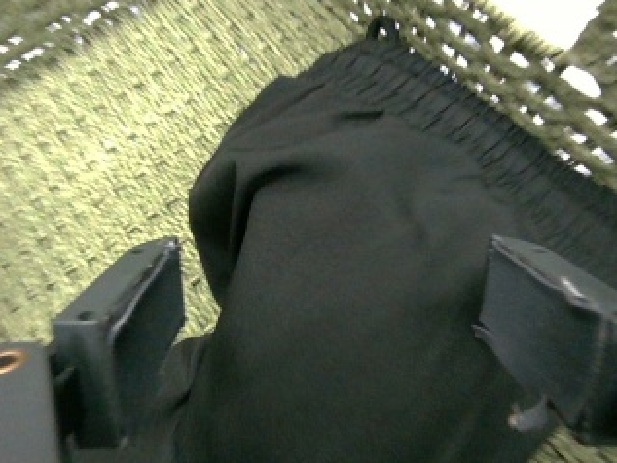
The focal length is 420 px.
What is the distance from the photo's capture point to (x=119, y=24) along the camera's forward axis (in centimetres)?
27.0

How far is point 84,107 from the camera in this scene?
0.812 feet

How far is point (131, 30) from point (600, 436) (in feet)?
0.995

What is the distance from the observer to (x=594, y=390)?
0.066 meters

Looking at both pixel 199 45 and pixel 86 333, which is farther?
pixel 199 45

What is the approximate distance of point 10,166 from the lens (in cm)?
23.6

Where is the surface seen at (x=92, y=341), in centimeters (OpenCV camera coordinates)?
(-3.5, 1.8, 6.7)

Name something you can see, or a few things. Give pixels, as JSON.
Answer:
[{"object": "black garment", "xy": [355, 290]}]

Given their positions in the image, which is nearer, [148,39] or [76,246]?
[76,246]

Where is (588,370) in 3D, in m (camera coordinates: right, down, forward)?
(0.044, 0.022, 0.066)

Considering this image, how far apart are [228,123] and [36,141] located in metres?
0.114

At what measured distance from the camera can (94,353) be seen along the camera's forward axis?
0.067 metres

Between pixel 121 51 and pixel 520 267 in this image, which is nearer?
pixel 520 267

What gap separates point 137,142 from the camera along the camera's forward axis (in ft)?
0.772

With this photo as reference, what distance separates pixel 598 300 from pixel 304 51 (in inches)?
8.76

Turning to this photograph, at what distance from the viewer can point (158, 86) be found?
9.80 inches

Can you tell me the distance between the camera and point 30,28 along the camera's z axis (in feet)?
0.840

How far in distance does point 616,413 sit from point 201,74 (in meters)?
0.247
